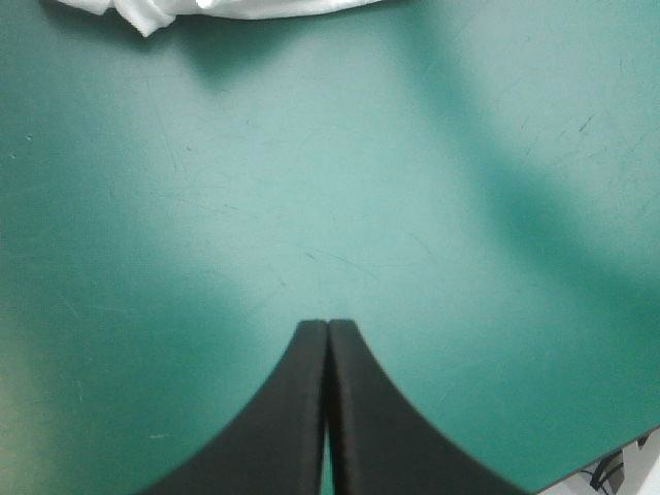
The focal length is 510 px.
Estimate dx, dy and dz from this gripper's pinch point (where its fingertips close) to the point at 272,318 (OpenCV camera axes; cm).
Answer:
(-3.4, 2.7, 19.1)

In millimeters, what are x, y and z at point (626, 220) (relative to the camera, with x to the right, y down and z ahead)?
(225, -1, 386)

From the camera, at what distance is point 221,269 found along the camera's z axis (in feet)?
1.013

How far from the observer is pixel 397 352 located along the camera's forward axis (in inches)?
12.83

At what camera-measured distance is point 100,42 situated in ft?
1.031

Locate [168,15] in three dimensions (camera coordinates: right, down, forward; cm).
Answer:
(-9.6, -12.6, 31.3)

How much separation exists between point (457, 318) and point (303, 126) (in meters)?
0.163

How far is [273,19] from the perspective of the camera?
1.131 feet

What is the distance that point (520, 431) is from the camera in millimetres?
337

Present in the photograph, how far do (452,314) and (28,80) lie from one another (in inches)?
11.70

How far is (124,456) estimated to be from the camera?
0.282 metres

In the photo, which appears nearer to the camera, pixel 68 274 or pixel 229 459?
pixel 229 459

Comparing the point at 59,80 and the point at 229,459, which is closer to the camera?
the point at 229,459

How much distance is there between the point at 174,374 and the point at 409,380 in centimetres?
14.4

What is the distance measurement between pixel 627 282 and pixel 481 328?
0.409 feet

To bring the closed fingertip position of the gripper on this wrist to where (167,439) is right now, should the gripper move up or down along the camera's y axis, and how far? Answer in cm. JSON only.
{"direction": "down", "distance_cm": 9.0}

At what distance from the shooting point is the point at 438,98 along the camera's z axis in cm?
36.4

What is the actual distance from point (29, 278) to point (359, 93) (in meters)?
0.232

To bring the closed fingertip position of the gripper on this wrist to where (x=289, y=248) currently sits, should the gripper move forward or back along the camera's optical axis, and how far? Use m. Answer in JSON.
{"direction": "forward", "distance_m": 0.200}

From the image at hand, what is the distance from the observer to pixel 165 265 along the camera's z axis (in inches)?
11.90

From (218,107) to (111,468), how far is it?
0.217 meters

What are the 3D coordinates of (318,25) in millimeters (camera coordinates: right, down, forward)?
(-5, -135, 351)

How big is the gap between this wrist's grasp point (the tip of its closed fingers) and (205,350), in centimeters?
19.9

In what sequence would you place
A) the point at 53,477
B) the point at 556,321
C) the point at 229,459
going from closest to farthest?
1. the point at 229,459
2. the point at 53,477
3. the point at 556,321

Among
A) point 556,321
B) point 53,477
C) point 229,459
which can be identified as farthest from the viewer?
point 556,321

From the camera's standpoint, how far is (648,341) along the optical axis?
37.2cm
